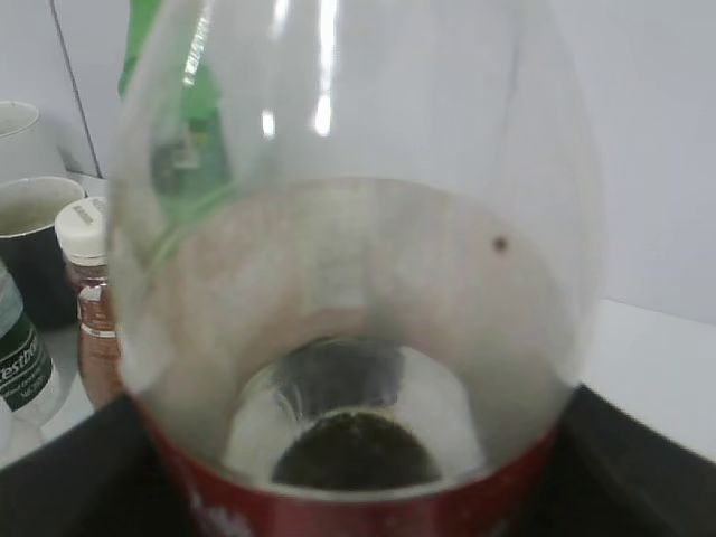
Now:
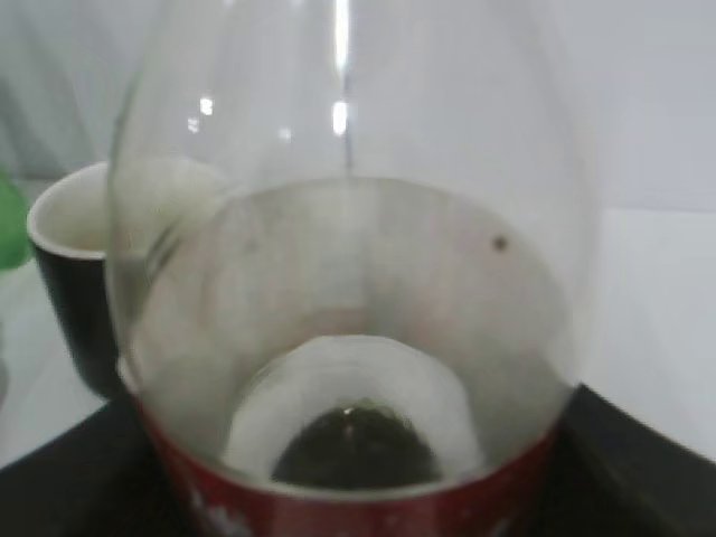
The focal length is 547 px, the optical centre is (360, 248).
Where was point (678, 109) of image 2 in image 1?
out of view
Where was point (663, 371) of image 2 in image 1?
out of view
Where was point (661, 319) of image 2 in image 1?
out of view
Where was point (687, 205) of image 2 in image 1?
out of view
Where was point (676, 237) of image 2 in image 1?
out of view
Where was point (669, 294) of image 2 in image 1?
out of view
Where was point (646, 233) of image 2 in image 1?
out of view
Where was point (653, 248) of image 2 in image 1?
out of view
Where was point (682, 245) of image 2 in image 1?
out of view
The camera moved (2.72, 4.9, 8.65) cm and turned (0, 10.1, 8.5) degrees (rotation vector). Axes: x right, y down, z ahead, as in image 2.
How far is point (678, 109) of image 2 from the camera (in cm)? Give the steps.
Same point in image 1: out of view, so can't triangulate
Depth ≈ 32.5 cm
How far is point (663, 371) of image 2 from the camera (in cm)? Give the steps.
Same point in image 1: out of view, so can't triangulate
Depth ≈ 24.1 cm
